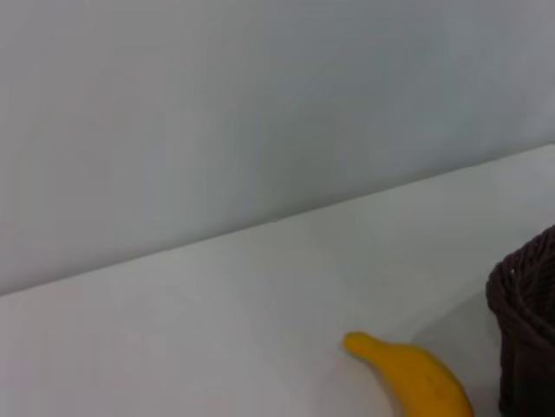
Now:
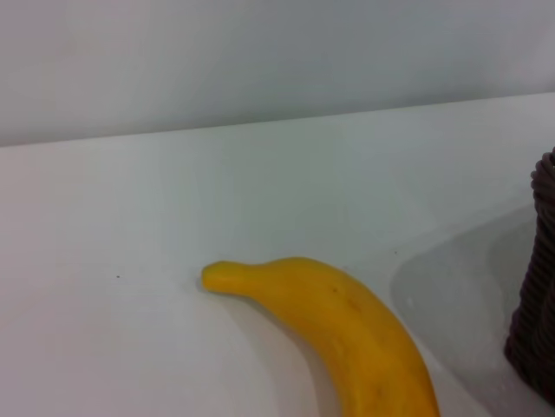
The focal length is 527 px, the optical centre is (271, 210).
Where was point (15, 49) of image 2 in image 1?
[98, 201]
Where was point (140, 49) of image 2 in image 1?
[189, 183]
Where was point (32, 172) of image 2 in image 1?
[119, 291]
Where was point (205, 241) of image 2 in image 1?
[255, 336]
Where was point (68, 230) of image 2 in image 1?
[152, 339]
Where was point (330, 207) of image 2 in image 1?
[353, 291]
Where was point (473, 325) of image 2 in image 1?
[475, 386]
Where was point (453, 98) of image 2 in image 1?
[456, 166]
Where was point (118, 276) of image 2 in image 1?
[194, 374]
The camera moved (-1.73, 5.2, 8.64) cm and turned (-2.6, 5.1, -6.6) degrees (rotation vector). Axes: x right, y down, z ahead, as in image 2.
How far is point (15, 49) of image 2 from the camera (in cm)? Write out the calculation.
Match in image 1: (98, 201)
Lens distortion: small
Without the rotation = (98, 201) rotated by (2.6, -5.1, 6.6) degrees = (48, 153)
Shift in y = 153 - 49 = 104 px
Pixels from centre = 153 - 210 = -57 px
Depth = (focal length · move down - pixels from centre · move ahead) / shift = (527 · 5.2 - (-57) · 8.64) / 104 = (2740.4 - (-492.48)) / 104 = 3232.88 / 104 = 31.1 cm
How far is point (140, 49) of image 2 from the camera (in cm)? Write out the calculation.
Match in image 1: (189, 183)
Lens distortion: small
Without the rotation = (189, 183) rotated by (2.6, -5.1, 6.6) degrees = (145, 146)
Shift in y = 146 - 49 = 97 px
Pixels from centre = 146 - 210 = -64 px
Depth = (focal length · move down - pixels from centre · move ahead) / shift = (527 · 5.2 - (-64) · 8.64) / 97 = (2740.4 - (-552.96)) / 97 = 3293.36 / 97 = 34.0 cm
